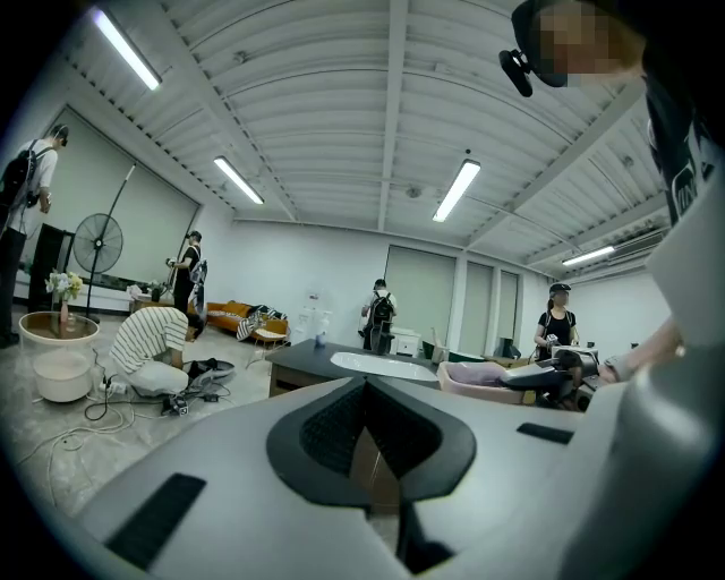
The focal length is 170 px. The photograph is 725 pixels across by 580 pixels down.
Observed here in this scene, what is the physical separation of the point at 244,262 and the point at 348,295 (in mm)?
2797

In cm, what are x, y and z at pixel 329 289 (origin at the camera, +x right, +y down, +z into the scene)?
(-69.2, -5.1, 360.5)

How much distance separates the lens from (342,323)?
3.488 meters

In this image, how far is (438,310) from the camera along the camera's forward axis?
351.3 cm

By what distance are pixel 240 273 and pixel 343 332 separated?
9.702 feet

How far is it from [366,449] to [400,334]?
8.214 ft

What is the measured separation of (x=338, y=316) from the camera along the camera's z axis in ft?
11.527

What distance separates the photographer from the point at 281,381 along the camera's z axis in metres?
0.475

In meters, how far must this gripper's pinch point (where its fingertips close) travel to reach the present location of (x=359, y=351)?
0.832

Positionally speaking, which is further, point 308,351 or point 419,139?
point 419,139

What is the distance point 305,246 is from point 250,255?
1.470 m

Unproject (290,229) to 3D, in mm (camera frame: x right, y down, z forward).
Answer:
(-1726, -1526, 3845)

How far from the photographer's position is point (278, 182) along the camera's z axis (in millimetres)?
2651

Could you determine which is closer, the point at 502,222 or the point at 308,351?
the point at 308,351

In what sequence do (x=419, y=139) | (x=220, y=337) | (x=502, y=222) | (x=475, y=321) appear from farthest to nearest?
(x=475, y=321) > (x=220, y=337) > (x=502, y=222) > (x=419, y=139)

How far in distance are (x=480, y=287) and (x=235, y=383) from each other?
4.751m

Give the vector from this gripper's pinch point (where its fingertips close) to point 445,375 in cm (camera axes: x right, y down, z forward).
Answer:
(11.1, 6.5, 10.2)

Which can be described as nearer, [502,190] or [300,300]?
[502,190]

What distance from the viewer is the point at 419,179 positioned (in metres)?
2.128

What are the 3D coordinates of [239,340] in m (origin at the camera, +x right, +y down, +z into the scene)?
(-2.349, 0.940, 2.820)

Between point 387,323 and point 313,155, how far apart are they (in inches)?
99.37

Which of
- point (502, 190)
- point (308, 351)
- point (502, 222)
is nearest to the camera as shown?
point (308, 351)

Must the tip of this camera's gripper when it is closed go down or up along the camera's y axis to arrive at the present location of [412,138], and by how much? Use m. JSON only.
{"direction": "up", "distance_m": 1.800}

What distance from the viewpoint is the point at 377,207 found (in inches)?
121.01

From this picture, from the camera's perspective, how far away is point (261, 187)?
2798 mm

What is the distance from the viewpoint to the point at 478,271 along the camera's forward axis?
3.561 metres

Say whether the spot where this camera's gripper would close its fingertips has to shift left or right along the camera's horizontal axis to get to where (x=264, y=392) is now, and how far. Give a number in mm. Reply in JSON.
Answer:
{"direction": "left", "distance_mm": 1020}
